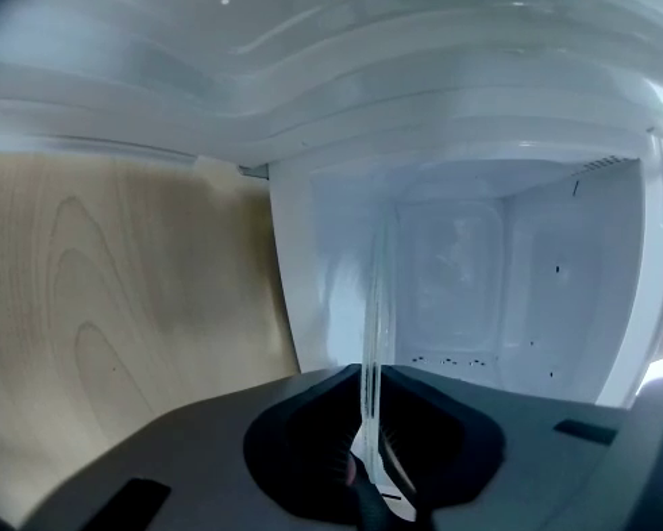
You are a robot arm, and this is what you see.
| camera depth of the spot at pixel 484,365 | 0.275 metres |
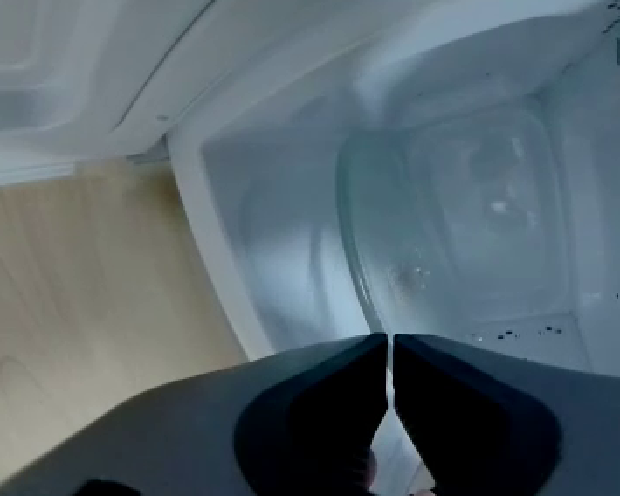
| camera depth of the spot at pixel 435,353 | 0.079 metres |
